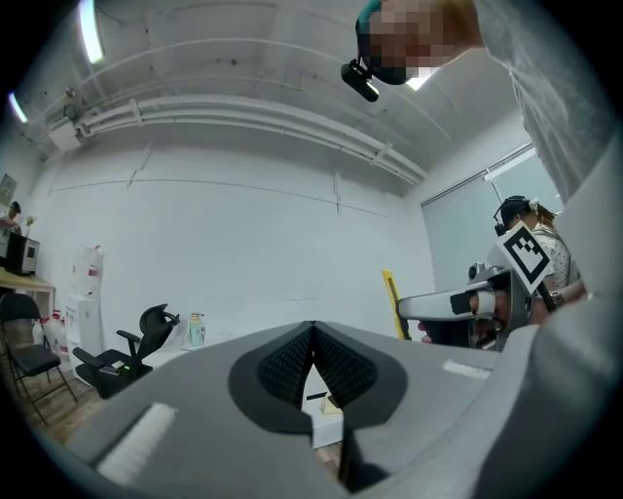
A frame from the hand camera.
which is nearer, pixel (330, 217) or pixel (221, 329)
pixel (221, 329)
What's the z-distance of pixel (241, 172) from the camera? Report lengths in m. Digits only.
1.43
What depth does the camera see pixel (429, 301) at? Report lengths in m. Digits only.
0.13
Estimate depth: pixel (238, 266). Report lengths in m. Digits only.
1.19
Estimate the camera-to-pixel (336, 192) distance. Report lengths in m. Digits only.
1.77
